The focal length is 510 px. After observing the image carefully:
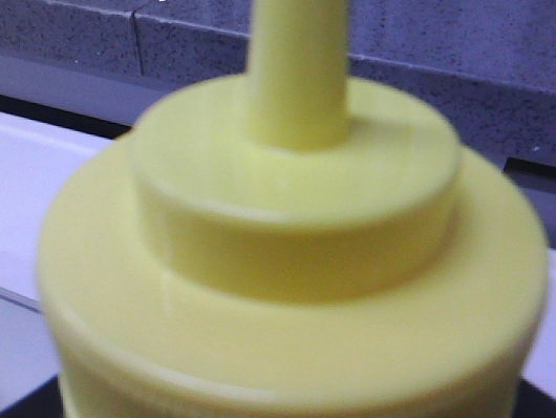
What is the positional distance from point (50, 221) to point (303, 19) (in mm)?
43

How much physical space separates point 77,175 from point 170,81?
25.1cm

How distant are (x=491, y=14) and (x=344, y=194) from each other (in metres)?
0.303

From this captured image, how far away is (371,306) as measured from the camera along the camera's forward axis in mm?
60

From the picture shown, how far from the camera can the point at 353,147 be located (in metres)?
0.069

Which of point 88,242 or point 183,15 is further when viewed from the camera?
point 183,15

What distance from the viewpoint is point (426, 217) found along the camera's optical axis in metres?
0.062

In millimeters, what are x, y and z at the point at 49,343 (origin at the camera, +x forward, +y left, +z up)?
(201, 87, -52)

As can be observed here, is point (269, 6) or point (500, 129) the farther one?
point (500, 129)

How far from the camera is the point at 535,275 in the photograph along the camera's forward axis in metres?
0.068

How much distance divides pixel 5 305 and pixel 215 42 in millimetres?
171

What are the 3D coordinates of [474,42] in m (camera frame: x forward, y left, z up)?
(0.279, -0.107, 0.090)

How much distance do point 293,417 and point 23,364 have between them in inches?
6.94

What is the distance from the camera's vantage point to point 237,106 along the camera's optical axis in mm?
75

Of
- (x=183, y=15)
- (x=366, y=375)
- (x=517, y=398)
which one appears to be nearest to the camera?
(x=366, y=375)

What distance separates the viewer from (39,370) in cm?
19.2

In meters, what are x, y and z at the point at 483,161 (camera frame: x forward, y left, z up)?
(0.086, -0.035, 0.008)

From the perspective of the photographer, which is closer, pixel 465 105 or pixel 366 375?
pixel 366 375

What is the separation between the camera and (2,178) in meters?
0.344

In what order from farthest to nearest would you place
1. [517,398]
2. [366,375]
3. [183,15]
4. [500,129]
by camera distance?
[183,15]
[500,129]
[517,398]
[366,375]

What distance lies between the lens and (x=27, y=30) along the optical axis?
1.104ft

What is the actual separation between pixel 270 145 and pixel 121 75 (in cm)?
29.9

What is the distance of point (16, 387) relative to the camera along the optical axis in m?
0.187
